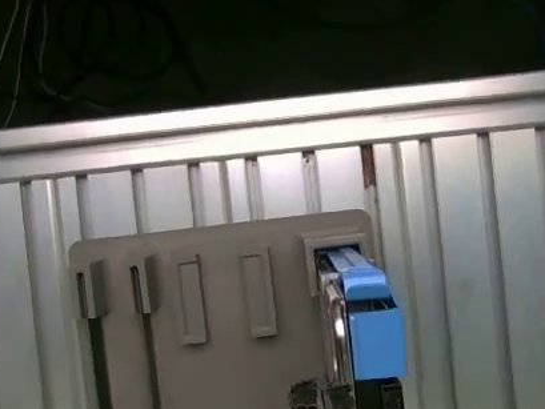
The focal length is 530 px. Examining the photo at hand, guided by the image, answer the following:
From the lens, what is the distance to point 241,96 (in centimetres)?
119.4

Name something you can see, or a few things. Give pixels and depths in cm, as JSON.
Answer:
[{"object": "disk", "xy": [372, 323], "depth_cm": 20.4}, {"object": "grey holder plate", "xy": [219, 392], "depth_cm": 35.7}]

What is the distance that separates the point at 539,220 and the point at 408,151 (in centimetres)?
10.1

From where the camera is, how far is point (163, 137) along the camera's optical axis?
14.59 inches

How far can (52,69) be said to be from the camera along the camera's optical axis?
4.037 feet

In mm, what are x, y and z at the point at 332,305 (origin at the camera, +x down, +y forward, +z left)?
(42, 222, -25)

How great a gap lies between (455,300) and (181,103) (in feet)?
3.135

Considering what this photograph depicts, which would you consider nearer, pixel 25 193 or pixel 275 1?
pixel 25 193

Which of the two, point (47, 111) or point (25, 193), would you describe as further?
point (47, 111)

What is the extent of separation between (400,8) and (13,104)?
0.919 m

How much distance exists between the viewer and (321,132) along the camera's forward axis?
362 mm

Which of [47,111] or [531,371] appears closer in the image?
[531,371]

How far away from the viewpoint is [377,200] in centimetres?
36.4

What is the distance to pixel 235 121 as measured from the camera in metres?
0.363

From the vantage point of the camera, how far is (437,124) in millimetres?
359

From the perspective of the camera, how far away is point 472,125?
0.357 m

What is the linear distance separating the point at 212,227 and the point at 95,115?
96.6 cm

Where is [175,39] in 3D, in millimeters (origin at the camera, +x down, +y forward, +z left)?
(-378, 1200, 222)
